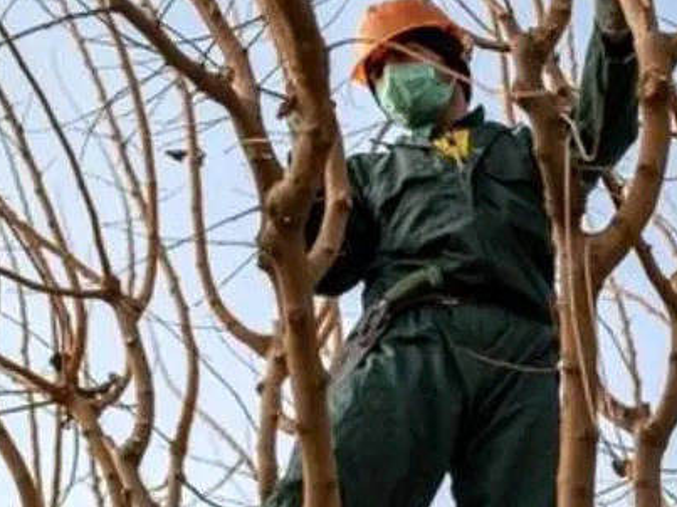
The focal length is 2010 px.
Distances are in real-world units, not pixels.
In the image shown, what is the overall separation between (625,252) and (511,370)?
858 mm

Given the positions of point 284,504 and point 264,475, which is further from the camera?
point 264,475

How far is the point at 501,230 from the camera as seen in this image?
13.3 ft

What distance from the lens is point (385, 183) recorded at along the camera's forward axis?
166 inches

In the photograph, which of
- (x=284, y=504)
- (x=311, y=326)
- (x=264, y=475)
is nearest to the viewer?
(x=311, y=326)

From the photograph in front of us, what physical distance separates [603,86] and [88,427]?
4.32ft

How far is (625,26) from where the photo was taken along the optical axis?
3.64 m

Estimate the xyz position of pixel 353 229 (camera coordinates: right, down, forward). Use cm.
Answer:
(3, -5, 416)

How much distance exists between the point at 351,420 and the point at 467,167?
2.09 ft

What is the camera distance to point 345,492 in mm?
3759

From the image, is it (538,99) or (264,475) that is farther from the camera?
(264,475)

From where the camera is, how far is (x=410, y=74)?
4377 mm

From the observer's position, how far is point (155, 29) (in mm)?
2695

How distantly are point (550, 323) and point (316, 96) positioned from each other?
4.95ft

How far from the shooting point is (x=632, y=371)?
4627 mm

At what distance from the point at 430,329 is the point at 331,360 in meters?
0.63

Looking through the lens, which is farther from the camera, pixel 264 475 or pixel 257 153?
pixel 264 475

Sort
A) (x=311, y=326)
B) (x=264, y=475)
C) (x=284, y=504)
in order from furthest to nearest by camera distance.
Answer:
(x=264, y=475) > (x=284, y=504) > (x=311, y=326)

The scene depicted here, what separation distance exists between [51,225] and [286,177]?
1779mm

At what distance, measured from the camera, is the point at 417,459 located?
3.86 meters

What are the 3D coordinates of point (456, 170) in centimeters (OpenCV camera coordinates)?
(24, -17, 414)

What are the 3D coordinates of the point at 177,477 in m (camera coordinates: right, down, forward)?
(-0.35, 0.49, 4.44)

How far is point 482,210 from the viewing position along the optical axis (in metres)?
4.07
